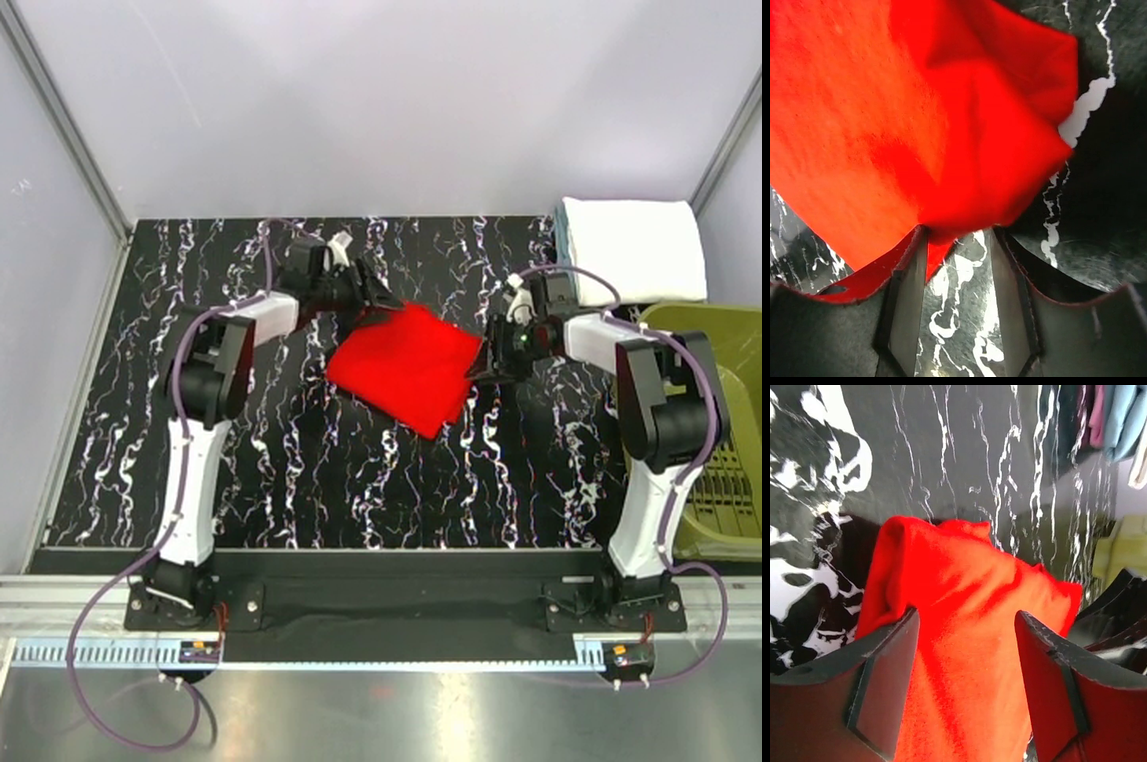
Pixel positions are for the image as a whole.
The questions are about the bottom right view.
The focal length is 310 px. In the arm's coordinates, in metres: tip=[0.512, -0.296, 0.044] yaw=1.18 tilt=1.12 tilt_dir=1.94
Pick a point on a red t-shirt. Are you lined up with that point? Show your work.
Red t-shirt: at (967, 589)
Where the gripper would land if lowered straight down: (947, 612)
Offset right in the picture: about 0.014 m
Offset up in the picture: about 0.009 m
Picture right, in the arm's axes = (cos(yaw), sin(yaw)) = (cos(1.18), sin(1.18)) = (0.381, 0.925)
Picture up, in the arm's axes = (-sin(yaw), cos(yaw)) = (-0.925, 0.381)
Move = offset right * picture right + offset up * picture up = 0.014 * (0.381, 0.925) + 0.009 * (-0.925, 0.381) = (-0.003, 0.016) m
Target = tip + move = (0.512, -0.296) + (-0.003, 0.016) = (0.509, -0.280) m
Length of the move = sqrt((-0.003)^2 + 0.016^2) = 0.016 m
Lined up (within 0.02 m)? 0.016 < 0.02, so yes
